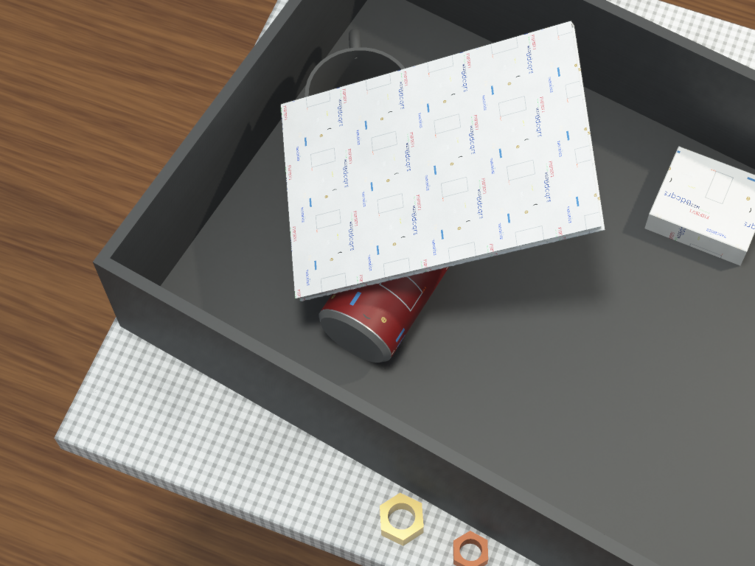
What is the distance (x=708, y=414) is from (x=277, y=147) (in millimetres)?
423

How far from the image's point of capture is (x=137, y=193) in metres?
2.15

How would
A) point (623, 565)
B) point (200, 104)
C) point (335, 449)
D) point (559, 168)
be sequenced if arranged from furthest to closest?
point (200, 104)
point (335, 449)
point (559, 168)
point (623, 565)

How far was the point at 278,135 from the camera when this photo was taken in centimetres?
131.2

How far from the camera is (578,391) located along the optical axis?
1208mm

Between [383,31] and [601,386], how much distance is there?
379 mm

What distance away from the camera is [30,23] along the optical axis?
2276 mm

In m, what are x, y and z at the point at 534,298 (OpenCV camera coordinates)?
(0.127, 0.013, 1.243)

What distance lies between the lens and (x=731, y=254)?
1.24 m

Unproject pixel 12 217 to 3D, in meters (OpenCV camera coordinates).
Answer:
(-0.511, -0.092, 2.139)

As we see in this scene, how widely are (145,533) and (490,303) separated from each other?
85.6cm

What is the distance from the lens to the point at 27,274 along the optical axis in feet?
6.89

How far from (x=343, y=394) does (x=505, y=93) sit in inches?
10.25

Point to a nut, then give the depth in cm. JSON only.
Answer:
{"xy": [473, 540], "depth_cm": 115.1}

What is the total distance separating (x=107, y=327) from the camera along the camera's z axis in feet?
6.77

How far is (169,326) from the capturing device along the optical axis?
116.2 centimetres

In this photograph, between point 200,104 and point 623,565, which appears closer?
point 623,565

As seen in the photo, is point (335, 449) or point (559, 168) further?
point (335, 449)
